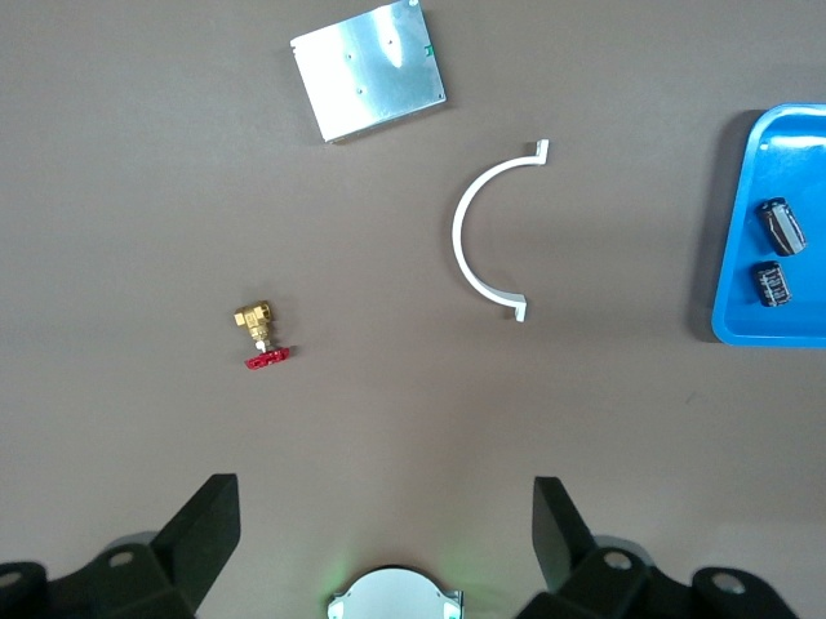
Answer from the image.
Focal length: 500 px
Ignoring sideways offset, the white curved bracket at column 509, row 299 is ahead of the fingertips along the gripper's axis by 41.1 centimeters.
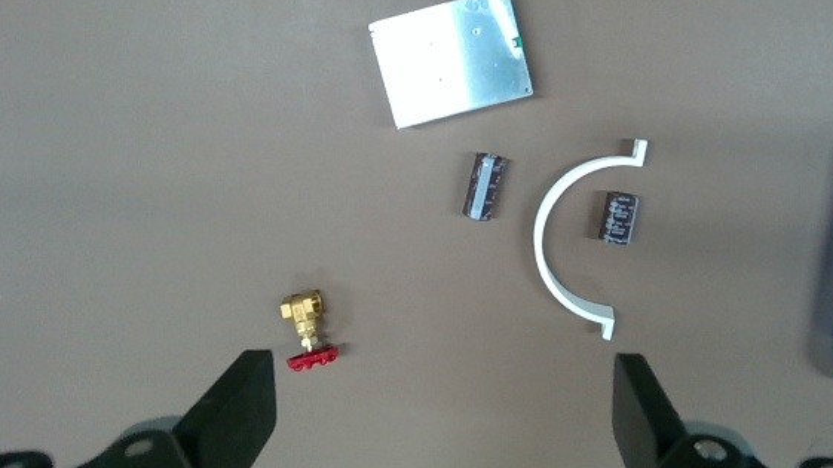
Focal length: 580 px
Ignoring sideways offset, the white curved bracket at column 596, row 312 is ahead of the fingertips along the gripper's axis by 39.4 centimeters.
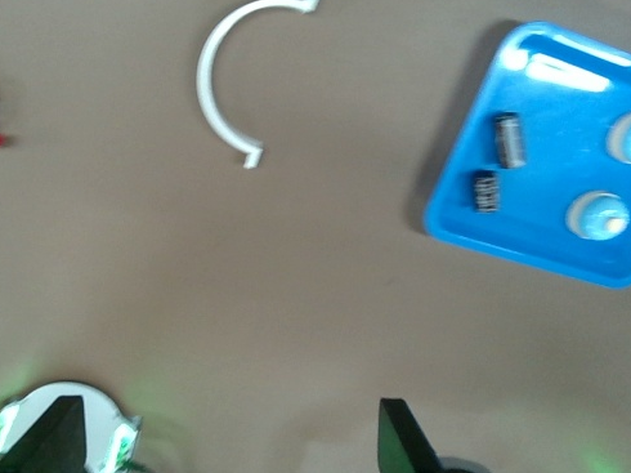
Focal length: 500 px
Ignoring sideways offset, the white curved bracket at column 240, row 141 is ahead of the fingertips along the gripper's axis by 40.6 centimeters.
